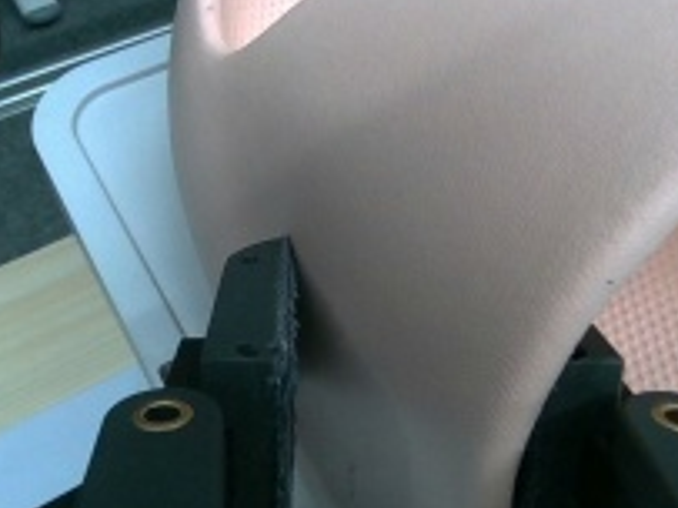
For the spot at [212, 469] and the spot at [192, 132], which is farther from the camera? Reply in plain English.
The spot at [192, 132] is farther.
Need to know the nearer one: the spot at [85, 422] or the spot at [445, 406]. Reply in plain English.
The spot at [445, 406] sits closer.
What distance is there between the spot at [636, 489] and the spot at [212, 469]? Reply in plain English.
Straight line: 1.5 inches.
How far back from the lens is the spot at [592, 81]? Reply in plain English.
Close to 2.9 inches.
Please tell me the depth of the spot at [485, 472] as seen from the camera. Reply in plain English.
It's about 2.9 inches away.
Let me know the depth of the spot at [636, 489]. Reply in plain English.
Its depth is about 2.6 inches.
